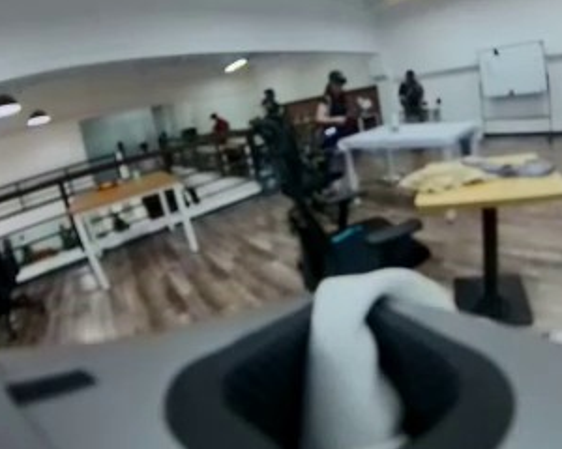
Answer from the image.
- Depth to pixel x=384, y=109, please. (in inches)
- Approx. 232.3 inches.
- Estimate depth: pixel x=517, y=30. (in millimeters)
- Approx. 2977 millimeters.
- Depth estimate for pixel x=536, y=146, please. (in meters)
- Approx. 3.139 meters.
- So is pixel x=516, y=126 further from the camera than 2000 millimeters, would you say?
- Yes.
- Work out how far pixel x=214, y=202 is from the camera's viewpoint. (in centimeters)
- Approx. 414.7 centimeters.
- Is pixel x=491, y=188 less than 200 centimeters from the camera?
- Yes.
